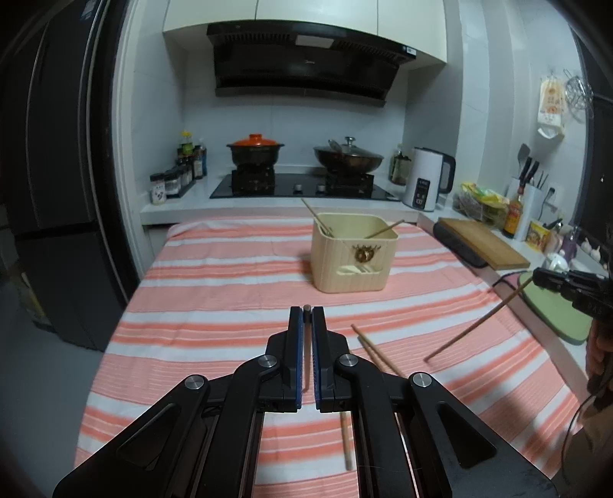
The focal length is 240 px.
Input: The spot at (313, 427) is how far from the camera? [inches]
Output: About 9.3 inches.
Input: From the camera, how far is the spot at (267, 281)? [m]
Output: About 0.492 meters.
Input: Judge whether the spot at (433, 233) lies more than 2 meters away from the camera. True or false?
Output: False.
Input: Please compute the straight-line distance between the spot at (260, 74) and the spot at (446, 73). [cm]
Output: About 89.4 centimeters.
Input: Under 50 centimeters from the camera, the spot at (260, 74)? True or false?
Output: False.
